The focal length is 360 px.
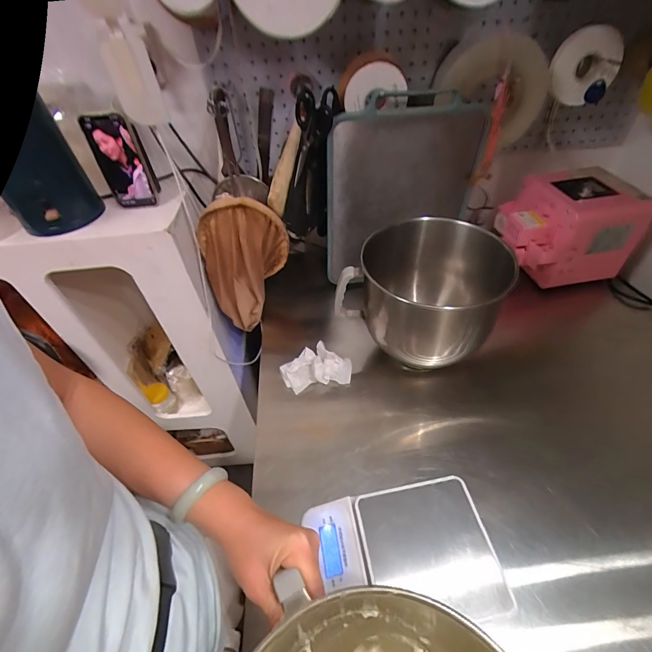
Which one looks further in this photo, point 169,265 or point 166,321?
point 166,321

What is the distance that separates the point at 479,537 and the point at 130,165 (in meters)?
0.81

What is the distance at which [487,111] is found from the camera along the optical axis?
63.2 centimetres

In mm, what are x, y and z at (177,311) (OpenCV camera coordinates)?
(-322, -32, 773)

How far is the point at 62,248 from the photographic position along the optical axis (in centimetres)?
68.1

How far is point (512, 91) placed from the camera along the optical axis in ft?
1.79

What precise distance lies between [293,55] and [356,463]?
1194 millimetres

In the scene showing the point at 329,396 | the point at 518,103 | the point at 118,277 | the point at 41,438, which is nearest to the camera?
the point at 41,438

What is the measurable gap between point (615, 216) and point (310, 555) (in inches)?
29.37

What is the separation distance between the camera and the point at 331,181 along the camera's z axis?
26.75 inches

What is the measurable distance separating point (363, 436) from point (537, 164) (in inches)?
36.98

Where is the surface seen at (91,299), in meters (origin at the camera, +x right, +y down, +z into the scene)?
(-0.605, -0.067, 0.917)

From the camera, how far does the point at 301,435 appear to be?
1.33m

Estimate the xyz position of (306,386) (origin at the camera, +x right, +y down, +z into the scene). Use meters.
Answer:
(-0.036, 0.110, 0.650)

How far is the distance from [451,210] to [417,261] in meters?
0.13

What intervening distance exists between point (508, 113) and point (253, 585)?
733mm

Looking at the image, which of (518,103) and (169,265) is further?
(169,265)

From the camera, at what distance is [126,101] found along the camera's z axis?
59.9cm

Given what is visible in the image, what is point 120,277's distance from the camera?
3.387 feet

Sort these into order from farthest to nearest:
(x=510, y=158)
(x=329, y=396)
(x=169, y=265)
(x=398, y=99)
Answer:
(x=329, y=396) > (x=510, y=158) > (x=169, y=265) > (x=398, y=99)

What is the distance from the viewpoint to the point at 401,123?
0.58 meters

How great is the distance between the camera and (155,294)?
2.437 feet

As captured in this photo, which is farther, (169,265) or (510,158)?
(510,158)
